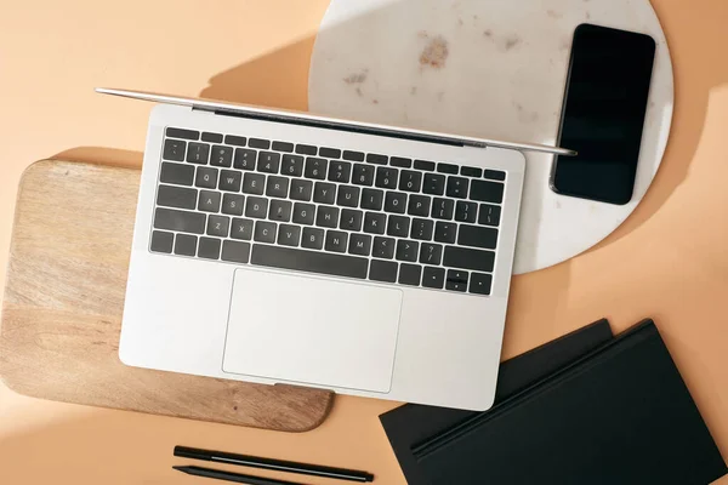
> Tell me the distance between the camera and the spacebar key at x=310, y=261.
approximately 83.5 cm
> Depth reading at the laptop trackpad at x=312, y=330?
approximately 84.7 cm
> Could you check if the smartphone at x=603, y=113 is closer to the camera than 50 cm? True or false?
false
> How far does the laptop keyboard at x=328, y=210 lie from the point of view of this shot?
approximately 83.2 cm
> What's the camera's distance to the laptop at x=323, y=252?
approximately 83.4 cm
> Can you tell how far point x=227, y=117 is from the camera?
approximately 82.7 cm
